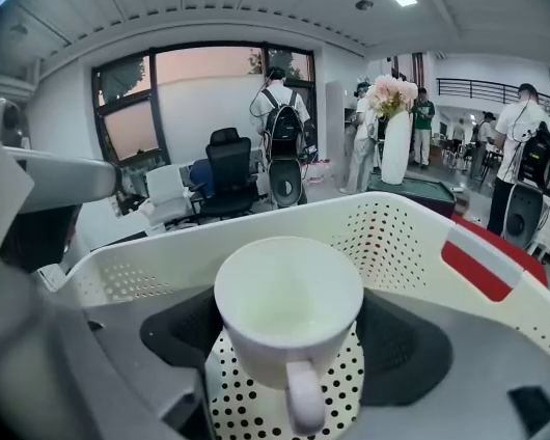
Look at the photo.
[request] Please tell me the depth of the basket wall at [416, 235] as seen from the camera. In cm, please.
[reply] 12.2 cm
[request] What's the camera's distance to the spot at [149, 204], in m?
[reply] 1.744 m
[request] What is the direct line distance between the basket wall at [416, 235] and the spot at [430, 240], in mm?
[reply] 16 mm
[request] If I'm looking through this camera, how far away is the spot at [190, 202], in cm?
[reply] 176.1 cm
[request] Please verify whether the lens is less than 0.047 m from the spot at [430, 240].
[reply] no
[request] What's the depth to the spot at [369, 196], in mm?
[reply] 156 mm
